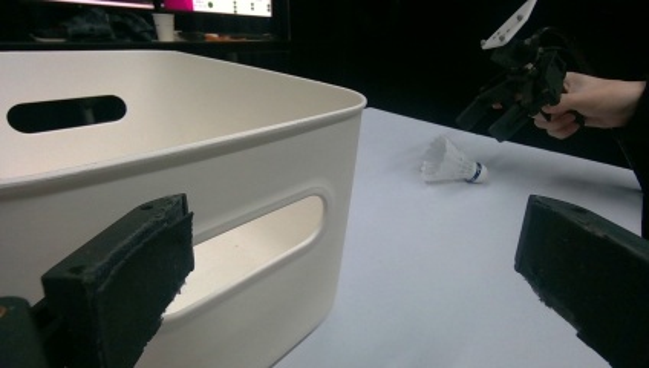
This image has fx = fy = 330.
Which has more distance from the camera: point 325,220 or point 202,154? Point 325,220.
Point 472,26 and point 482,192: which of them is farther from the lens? Point 472,26.
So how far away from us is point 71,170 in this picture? Approximately 8.4 centimeters.
